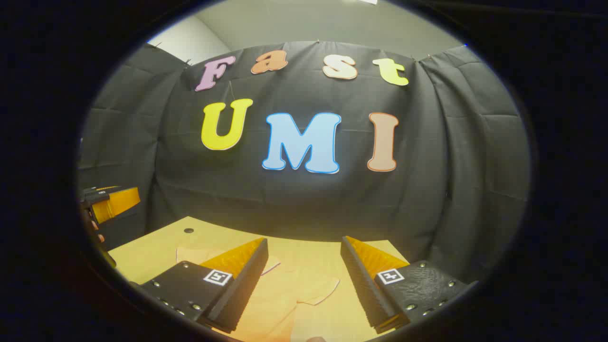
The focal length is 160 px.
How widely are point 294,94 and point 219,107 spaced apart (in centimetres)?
42.6

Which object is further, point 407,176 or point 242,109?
point 242,109

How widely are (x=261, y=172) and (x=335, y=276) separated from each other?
0.57 meters

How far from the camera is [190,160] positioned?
2.255 ft

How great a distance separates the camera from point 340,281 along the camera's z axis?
358 mm

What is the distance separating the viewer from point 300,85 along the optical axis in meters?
0.65

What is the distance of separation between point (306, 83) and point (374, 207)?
2.512ft

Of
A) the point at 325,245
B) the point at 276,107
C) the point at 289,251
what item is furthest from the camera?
the point at 276,107

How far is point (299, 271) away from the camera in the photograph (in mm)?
416

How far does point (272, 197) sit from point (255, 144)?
290 mm

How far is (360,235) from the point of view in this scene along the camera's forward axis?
2.089 feet

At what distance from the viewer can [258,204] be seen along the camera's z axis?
2.211ft

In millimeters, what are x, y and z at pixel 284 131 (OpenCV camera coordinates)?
(-91, -224, 655)

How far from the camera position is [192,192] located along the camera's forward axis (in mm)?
692

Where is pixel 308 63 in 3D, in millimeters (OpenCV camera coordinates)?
(20, -722, 638)

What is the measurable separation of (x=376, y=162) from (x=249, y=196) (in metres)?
0.61

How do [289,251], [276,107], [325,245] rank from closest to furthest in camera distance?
[289,251] → [325,245] → [276,107]

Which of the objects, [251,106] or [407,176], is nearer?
[407,176]

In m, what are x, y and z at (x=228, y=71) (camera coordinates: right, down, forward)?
(-0.502, -0.779, 0.677)

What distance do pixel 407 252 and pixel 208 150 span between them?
1.21 meters

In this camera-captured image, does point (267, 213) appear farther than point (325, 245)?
Yes

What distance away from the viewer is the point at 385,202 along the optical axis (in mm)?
624

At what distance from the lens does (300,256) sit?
509 mm
